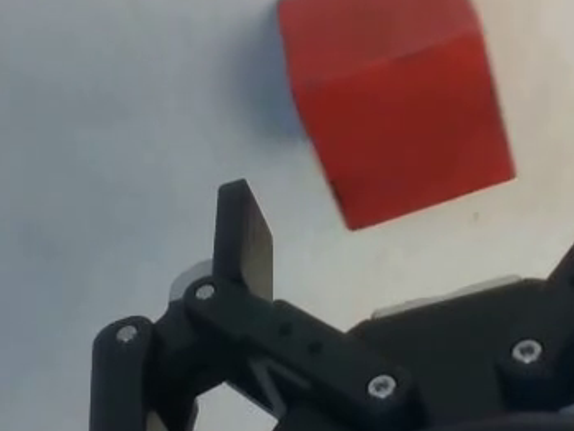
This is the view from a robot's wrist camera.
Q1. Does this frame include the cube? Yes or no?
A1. Yes

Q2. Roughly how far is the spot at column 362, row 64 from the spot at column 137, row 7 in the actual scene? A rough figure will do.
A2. 7 centimeters

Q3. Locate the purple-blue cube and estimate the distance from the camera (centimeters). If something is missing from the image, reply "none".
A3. none

